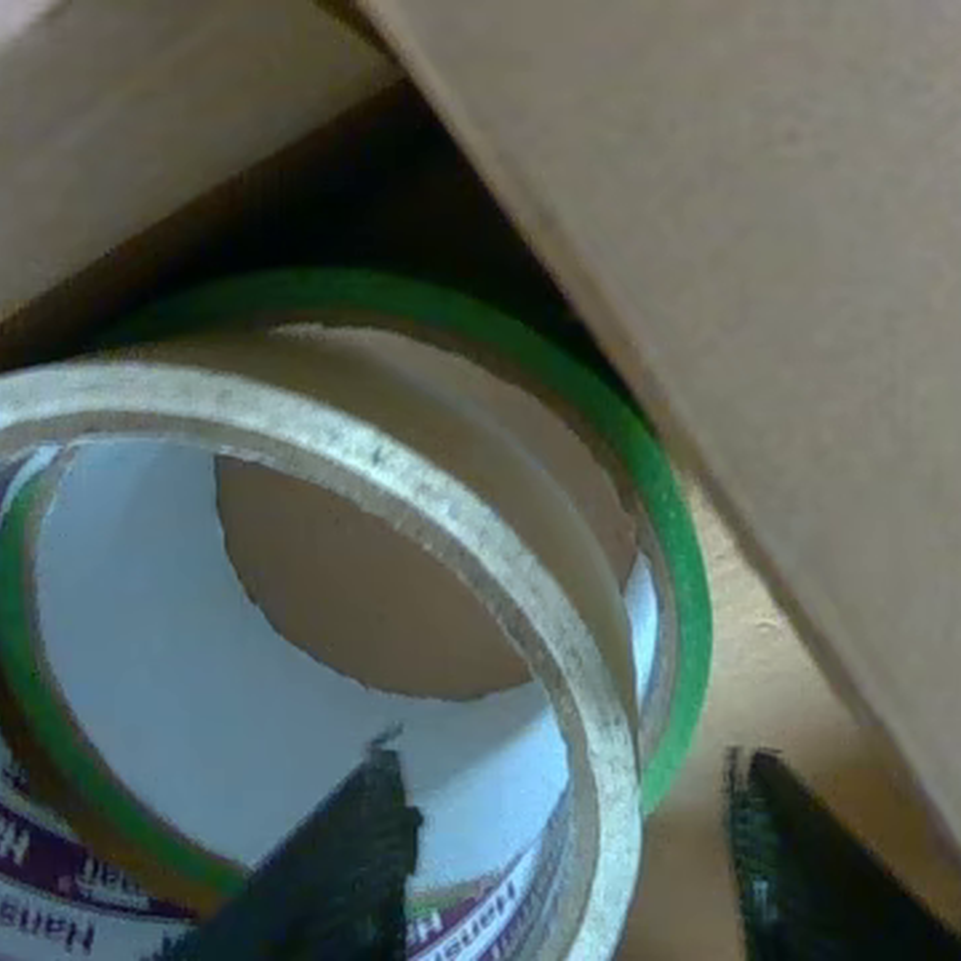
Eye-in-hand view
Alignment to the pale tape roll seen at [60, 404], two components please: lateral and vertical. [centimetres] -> 4.5 left, 4.6 up
